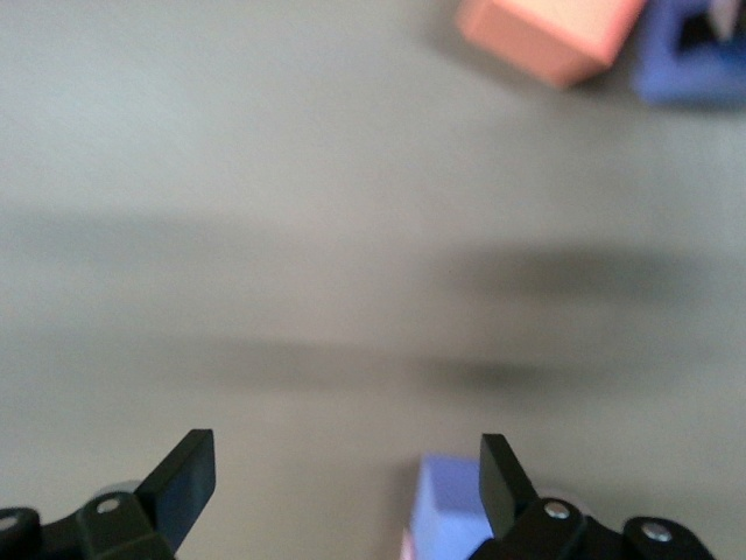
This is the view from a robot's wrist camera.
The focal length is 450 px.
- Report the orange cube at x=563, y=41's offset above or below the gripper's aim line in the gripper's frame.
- up by 16.5 centimetres
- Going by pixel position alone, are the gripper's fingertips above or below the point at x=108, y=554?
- above
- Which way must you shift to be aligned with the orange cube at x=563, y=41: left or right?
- right
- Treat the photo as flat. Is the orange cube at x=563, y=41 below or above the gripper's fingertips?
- above
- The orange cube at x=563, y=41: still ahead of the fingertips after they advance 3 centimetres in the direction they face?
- yes
